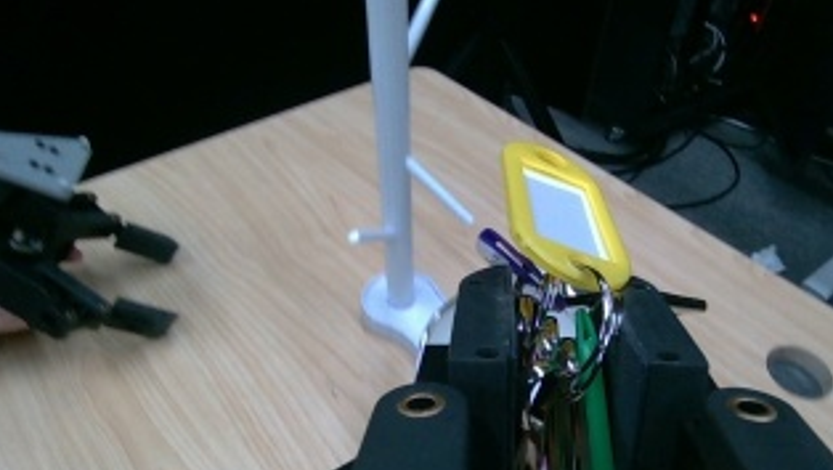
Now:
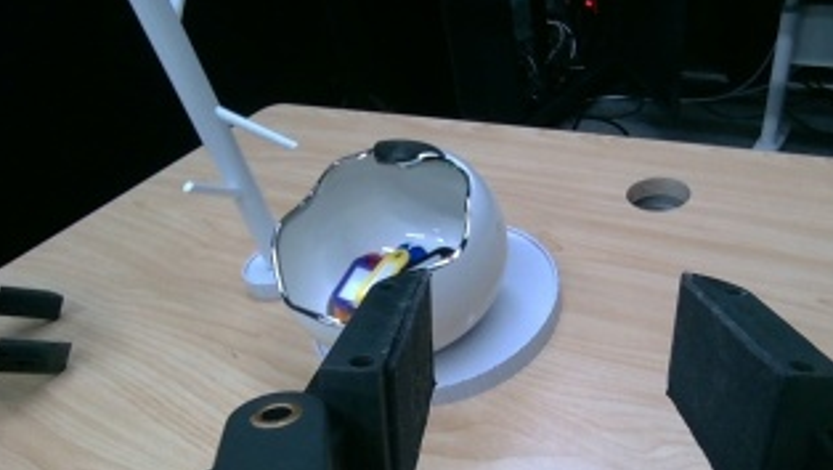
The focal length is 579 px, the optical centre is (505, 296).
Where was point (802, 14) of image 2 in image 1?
out of view
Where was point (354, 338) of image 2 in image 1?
on the gripper
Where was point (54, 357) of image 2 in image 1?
[160, 325]
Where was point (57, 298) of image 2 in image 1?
[173, 246]
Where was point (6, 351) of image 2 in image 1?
[120, 313]
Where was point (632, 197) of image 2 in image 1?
[770, 361]
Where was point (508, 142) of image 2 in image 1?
[657, 229]
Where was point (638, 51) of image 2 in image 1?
[784, 90]
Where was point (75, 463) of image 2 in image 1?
[159, 461]
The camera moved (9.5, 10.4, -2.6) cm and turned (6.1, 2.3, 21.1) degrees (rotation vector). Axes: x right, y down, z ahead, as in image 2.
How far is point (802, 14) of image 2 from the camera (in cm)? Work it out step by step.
Match in image 1: out of view, so can't triangulate
Estimated depth ≈ 142.5 cm
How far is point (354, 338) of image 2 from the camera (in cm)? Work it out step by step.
Match in image 1: it moves with the camera, so can't triangulate
Estimated depth ≈ 8.2 cm
